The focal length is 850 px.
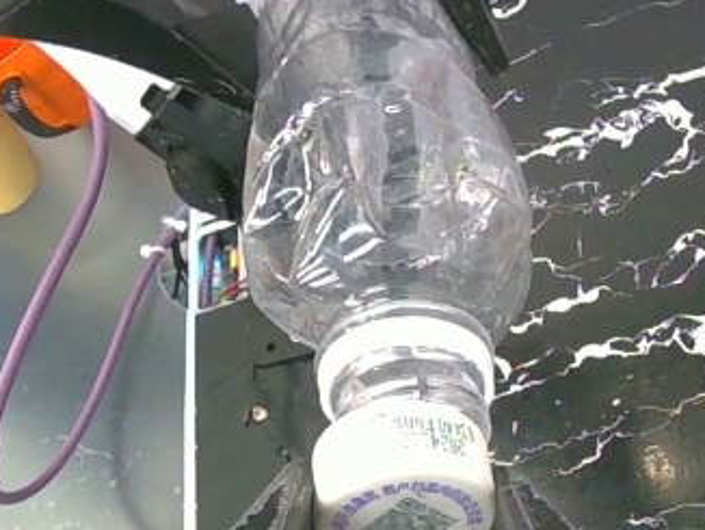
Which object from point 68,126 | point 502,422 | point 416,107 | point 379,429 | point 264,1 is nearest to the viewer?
point 379,429

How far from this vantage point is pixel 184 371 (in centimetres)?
53.7

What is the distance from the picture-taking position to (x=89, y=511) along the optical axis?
51.4 cm

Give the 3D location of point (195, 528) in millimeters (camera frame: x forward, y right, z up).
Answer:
(478, -90, -151)

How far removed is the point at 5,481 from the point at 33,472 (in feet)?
0.07

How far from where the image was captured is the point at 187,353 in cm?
54.3

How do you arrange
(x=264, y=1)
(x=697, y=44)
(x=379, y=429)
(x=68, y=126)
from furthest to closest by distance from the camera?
(x=68, y=126)
(x=697, y=44)
(x=264, y=1)
(x=379, y=429)

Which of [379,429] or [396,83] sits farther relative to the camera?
[396,83]

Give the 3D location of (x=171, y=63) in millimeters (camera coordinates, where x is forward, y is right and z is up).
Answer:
(221, -44, 49)

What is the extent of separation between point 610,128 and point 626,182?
0.131 ft

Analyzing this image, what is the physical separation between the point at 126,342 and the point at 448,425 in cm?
47.2

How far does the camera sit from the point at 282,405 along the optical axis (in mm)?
495

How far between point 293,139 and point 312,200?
0.01 meters

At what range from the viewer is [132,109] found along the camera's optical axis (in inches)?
17.20

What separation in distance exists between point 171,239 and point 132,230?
0.122 feet

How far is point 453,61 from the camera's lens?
0.636 ft

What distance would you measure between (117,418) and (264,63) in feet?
1.25

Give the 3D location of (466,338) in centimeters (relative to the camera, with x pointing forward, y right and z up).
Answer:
(14.6, 2.0, -1.3)

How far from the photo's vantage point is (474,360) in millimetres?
145

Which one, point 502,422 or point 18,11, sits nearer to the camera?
point 18,11

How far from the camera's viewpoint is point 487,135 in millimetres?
174

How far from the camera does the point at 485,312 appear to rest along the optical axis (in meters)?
0.16

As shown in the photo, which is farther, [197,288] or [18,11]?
[197,288]
